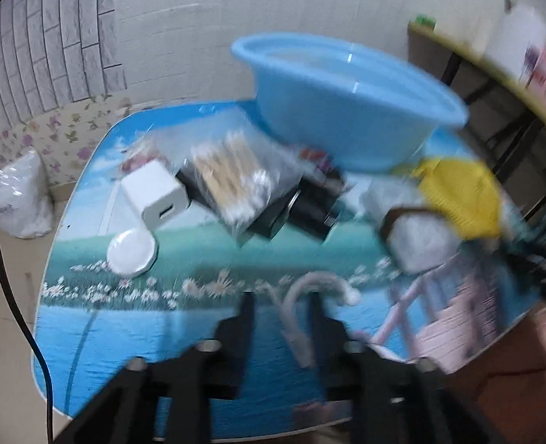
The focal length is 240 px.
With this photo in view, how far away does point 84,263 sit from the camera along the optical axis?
0.471ft

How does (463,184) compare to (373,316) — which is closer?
(373,316)

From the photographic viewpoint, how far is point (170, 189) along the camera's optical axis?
158 millimetres

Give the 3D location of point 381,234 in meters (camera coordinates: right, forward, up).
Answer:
(0.081, 0.169, -0.009)

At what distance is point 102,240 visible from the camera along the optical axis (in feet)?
0.516

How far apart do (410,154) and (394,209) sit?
0.296ft

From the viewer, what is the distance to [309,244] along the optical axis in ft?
0.561

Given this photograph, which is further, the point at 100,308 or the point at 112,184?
the point at 112,184

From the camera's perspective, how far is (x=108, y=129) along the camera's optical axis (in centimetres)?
67.7

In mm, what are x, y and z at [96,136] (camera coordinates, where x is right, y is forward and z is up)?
(-652, 683, 324)

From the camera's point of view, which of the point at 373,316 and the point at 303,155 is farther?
the point at 303,155

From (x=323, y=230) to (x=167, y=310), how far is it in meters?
0.113

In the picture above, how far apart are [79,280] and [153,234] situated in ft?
0.234

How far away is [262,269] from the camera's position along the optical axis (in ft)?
0.512

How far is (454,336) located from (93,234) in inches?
11.65

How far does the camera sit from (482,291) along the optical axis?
15.4 cm

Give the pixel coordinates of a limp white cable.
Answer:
[288,309]

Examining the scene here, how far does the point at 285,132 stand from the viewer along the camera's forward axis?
219 mm
